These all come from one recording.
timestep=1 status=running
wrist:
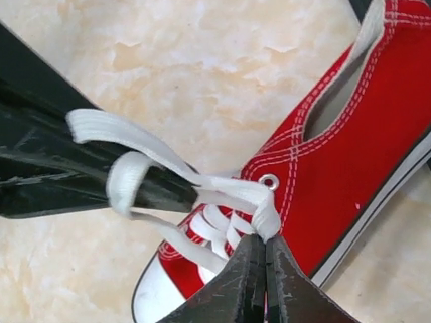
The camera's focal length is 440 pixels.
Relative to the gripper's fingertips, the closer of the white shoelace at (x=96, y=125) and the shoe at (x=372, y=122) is the white shoelace.
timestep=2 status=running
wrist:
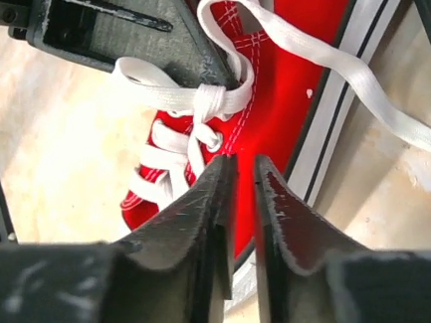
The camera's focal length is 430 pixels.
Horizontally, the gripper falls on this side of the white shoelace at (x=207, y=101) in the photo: right
